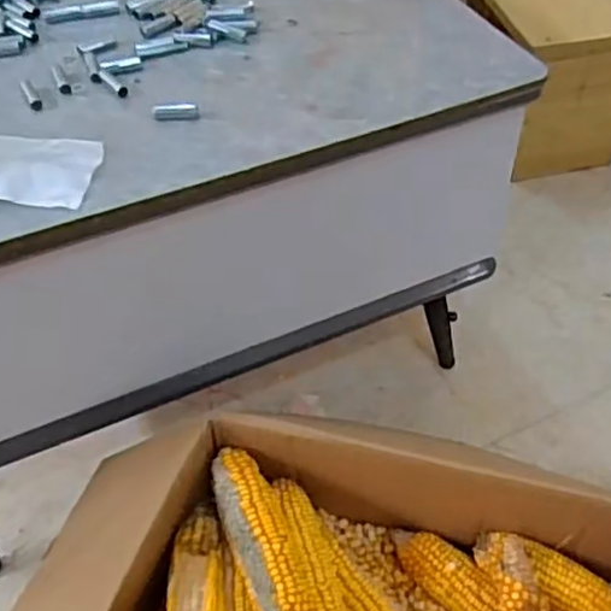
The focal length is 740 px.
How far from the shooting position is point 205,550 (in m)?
0.64

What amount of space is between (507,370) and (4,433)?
0.66 meters

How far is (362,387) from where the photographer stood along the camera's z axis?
1.04m

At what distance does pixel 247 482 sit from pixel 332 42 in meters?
0.44

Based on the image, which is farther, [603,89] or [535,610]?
[603,89]

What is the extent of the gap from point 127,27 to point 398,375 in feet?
1.88

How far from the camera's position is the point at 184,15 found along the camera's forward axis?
2.538 ft

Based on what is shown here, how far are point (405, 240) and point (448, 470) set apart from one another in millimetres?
259

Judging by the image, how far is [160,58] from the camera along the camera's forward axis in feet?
2.38

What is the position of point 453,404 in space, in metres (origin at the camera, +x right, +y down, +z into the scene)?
(0.207, 0.137, 1.017)

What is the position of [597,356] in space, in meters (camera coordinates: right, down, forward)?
(0.426, 0.074, 1.057)

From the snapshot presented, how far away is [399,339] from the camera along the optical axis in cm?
108.8

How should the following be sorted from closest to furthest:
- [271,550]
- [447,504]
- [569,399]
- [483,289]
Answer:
[271,550] → [447,504] → [569,399] → [483,289]

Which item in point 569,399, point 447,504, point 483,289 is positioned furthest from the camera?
point 483,289

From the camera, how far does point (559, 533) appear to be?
657 mm

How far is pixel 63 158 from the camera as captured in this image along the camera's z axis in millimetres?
617

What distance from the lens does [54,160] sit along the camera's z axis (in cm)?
61.2

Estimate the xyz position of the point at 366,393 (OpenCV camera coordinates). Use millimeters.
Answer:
(87, 123, 1030)

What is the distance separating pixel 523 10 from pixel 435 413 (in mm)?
674

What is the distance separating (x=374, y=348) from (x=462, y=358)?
128 mm

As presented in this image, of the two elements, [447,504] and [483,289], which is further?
[483,289]

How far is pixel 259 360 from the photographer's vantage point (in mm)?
808

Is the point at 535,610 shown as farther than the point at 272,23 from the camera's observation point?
No
